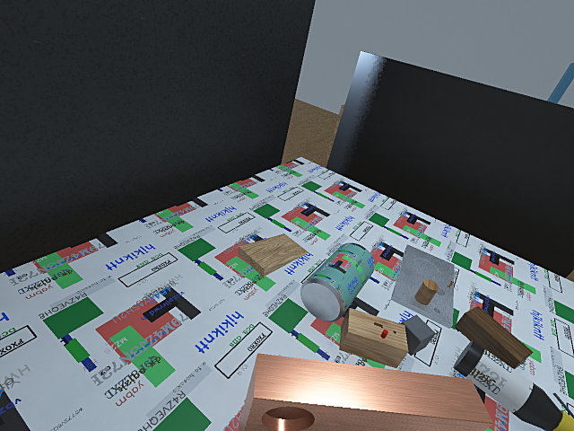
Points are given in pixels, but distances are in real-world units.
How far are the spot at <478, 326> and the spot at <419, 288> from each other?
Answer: 0.090 metres
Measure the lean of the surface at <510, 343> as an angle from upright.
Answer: 90 degrees
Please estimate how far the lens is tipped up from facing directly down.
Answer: 58 degrees
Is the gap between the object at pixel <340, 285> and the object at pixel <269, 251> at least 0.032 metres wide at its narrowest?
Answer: yes
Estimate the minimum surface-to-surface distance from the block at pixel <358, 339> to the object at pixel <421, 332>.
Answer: 0.005 metres
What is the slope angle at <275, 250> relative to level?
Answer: 8 degrees
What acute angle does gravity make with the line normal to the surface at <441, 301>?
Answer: 0 degrees
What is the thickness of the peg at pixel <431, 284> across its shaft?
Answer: 0.023 metres
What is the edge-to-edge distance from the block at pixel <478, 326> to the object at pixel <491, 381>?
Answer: 0.021 metres
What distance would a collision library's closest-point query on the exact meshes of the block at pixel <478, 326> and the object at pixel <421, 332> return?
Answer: 0.078 metres
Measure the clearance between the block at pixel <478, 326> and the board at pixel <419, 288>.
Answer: 0.006 metres
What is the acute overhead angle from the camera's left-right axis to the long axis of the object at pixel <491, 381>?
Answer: 44 degrees
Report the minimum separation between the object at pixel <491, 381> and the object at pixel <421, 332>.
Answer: 0.038 metres
